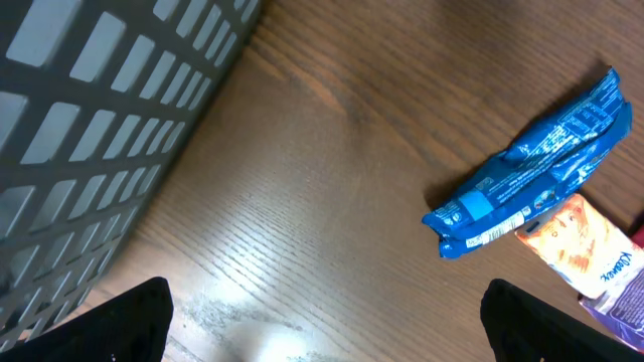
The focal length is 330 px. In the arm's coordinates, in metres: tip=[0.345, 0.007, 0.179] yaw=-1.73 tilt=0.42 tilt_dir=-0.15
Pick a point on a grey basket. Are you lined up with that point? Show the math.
Grey basket: at (115, 64)
Spot straight below the gripper: (323, 211)
Error right in the image ≈ -0.086 m
Error up in the image ≈ 0.079 m
Image right, in the arm's axes = (cos(yaw), sin(yaw)) = (cos(-1.73), sin(-1.73)) = (-0.159, -0.987)
Image up, in the arm's axes = (-sin(yaw), cos(yaw)) = (0.987, -0.159)
Move = error right * image right + error up * image up = -0.086 * (-0.159, -0.987) + 0.079 * (0.987, -0.159) = (0.092, 0.072) m
Goal = tip + move = (0.345, 0.007) + (0.092, 0.072) = (0.437, 0.079) m
Distance to move = sqrt(0.092^2 + 0.072^2) = 0.117 m
Lined up (within 0.02 m)? 0.117 >= 0.02, so no
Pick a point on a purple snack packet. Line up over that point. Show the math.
Purple snack packet: at (616, 308)
Spot straight below the gripper: (323, 211)
Error right in the image ≈ 0.230 m
Error up in the image ≈ -0.068 m
Image right, in the arm's axes = (cos(yaw), sin(yaw)) = (cos(-1.73), sin(-1.73)) = (-0.159, -0.987)
Image up, in the arm's axes = (-sin(yaw), cos(yaw)) = (0.987, -0.159)
Move = error right * image right + error up * image up = 0.230 * (-0.159, -0.987) + (-0.068) * (0.987, -0.159) = (-0.104, -0.216) m
Goal = tip + move = (0.345, 0.007) + (-0.104, -0.216) = (0.241, -0.209) m
Distance to move = sqrt((-0.104)^2 + (-0.216)^2) = 0.240 m
Lined up to begin with (within 0.02 m)? 0.240 >= 0.02, so no
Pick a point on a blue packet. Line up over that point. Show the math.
Blue packet: at (530, 175)
Spot straight below the gripper: (323, 211)
Error right in the image ≈ 0.163 m
Error up in the image ≈ 0.034 m
Image right, in the arm's axes = (cos(yaw), sin(yaw)) = (cos(-1.73), sin(-1.73)) = (-0.159, -0.987)
Image up, in the arm's axes = (-sin(yaw), cos(yaw)) = (0.987, -0.159)
Move = error right * image right + error up * image up = 0.163 * (-0.159, -0.987) + 0.034 * (0.987, -0.159) = (0.008, -0.166) m
Goal = tip + move = (0.345, 0.007) + (0.008, -0.166) = (0.353, -0.159) m
Distance to move = sqrt(0.008^2 + (-0.166)^2) = 0.166 m
Lined up to begin with (within 0.02 m)? 0.166 >= 0.02, so no
